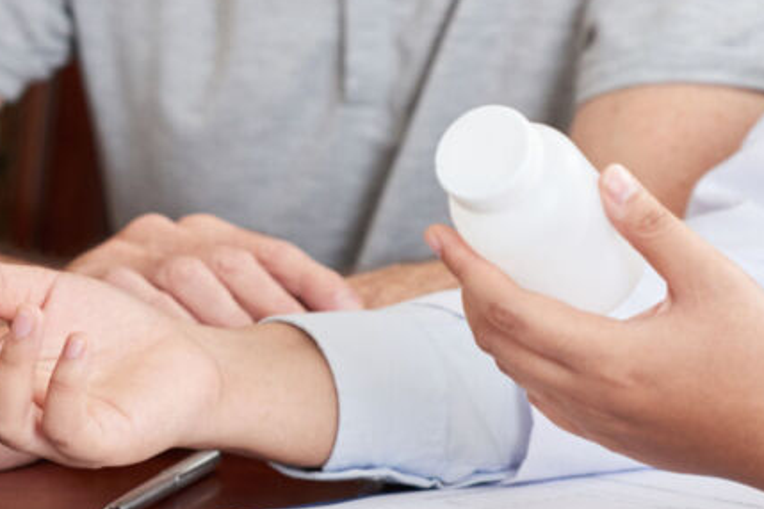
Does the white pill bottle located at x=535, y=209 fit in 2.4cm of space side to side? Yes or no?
No.
